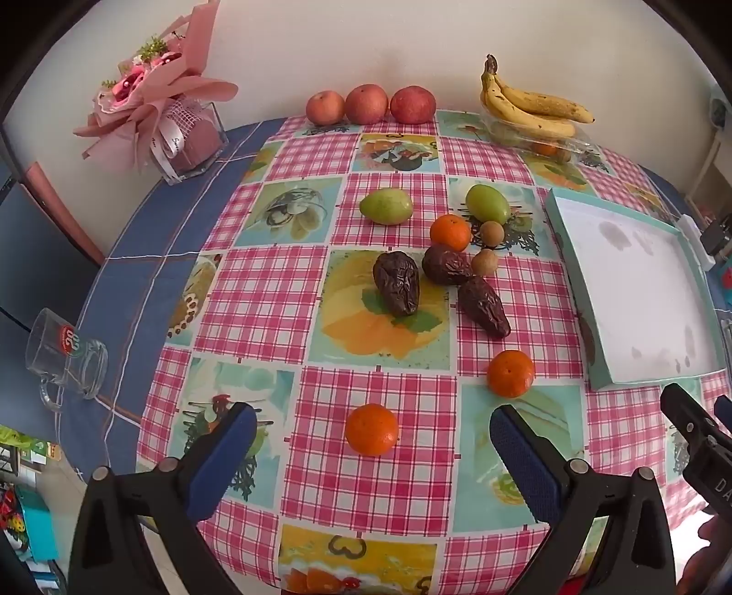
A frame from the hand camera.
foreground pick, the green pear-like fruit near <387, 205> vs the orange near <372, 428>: the orange
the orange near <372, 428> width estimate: 33 millimeters
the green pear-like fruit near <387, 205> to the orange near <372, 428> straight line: 195 millimeters
